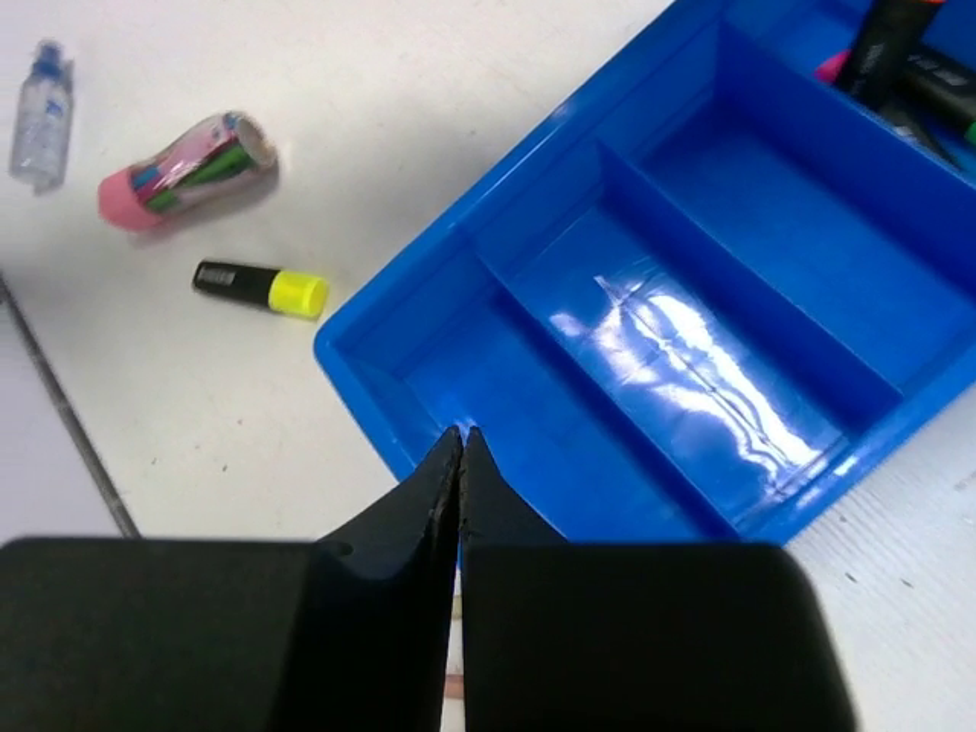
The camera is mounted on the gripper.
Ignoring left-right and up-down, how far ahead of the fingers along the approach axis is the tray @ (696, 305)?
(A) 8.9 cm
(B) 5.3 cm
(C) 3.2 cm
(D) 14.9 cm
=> D
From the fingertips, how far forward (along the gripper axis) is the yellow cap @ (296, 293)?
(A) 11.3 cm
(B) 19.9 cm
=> B
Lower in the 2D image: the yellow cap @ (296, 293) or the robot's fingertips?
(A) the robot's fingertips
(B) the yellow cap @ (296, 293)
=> A
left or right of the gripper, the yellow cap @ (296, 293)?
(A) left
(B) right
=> A
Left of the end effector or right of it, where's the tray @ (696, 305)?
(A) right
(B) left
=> A
